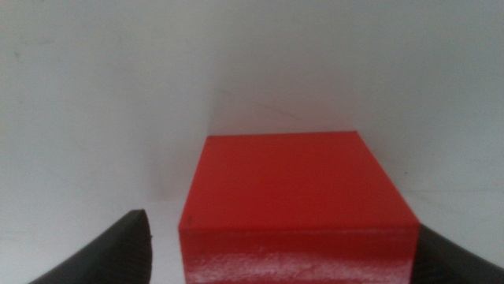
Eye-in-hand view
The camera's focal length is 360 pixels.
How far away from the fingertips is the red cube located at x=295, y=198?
3.8 centimeters

